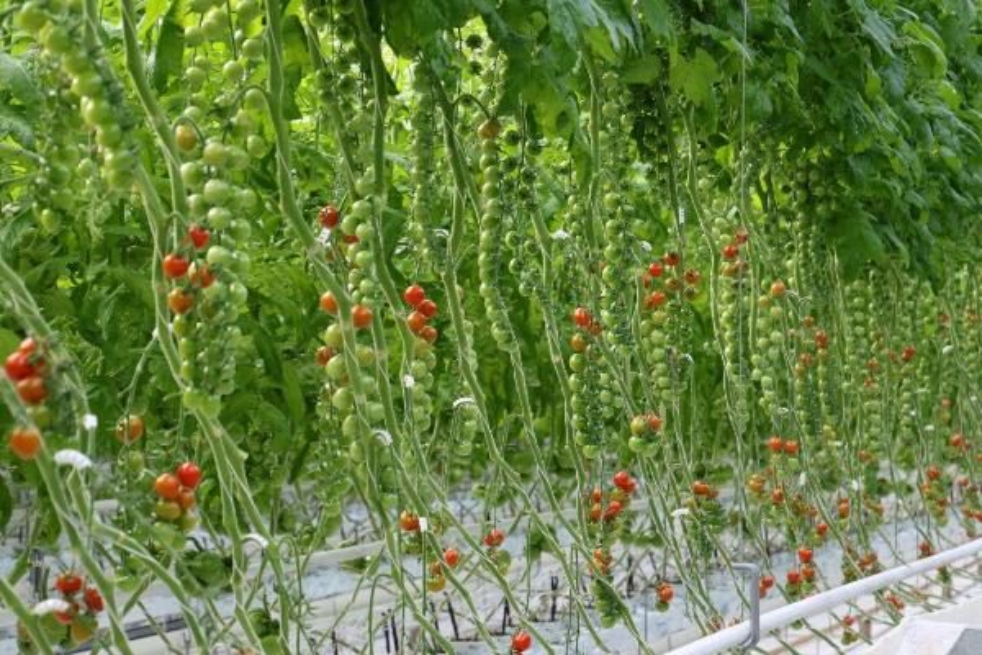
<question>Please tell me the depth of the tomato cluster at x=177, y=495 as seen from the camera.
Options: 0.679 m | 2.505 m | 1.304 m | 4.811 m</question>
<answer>2.505 m</answer>
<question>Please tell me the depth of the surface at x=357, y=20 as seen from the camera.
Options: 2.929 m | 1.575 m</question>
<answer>2.929 m</answer>
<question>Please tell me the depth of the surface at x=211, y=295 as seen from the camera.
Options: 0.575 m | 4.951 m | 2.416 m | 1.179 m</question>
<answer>2.416 m</answer>
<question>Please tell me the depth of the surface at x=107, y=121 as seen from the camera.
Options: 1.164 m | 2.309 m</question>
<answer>2.309 m</answer>
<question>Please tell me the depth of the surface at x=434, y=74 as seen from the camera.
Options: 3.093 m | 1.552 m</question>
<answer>3.093 m</answer>
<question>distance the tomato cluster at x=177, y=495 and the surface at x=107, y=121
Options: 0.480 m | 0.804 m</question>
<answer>0.480 m</answer>
